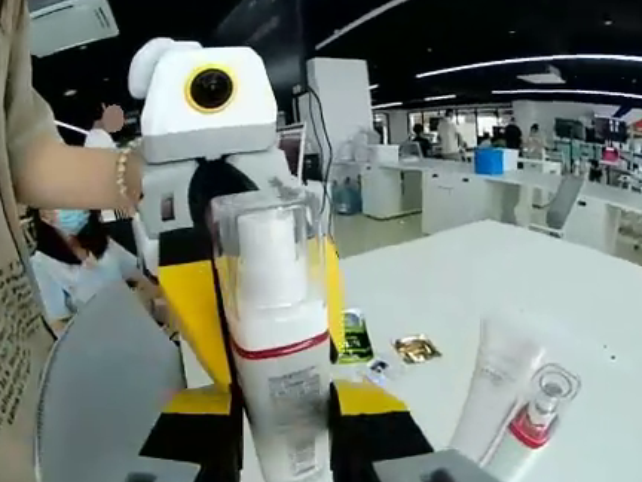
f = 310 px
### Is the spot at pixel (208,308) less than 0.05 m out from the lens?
No

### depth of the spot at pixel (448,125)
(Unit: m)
It's about 4.417 m away.

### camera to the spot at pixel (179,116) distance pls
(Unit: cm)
Maybe 13.9 cm.

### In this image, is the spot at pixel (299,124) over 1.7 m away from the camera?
No

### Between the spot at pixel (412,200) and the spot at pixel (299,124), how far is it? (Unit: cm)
It comes to 348.2 cm.

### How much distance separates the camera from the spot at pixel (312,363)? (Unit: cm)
Its depth is about 9.1 cm.

